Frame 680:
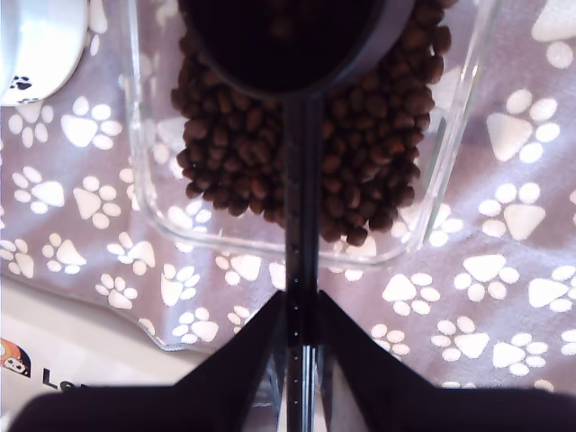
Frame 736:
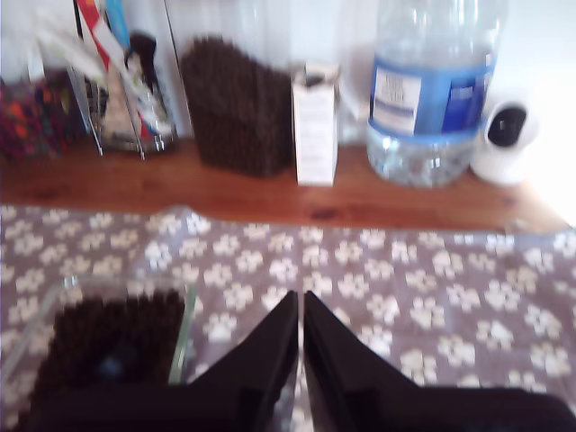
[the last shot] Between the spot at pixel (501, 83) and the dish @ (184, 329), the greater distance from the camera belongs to the spot at pixel (501, 83).
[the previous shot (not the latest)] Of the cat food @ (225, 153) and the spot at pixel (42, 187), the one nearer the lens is the cat food @ (225, 153).
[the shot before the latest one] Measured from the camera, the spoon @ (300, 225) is 10.2 centimetres away.
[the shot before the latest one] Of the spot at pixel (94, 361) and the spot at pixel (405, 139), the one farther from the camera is the spot at pixel (94, 361).
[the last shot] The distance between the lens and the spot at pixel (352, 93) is 54.9 centimetres.
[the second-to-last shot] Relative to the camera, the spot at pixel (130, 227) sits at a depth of 25.3 centimetres.
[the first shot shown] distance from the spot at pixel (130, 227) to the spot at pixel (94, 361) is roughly 12.5 centimetres
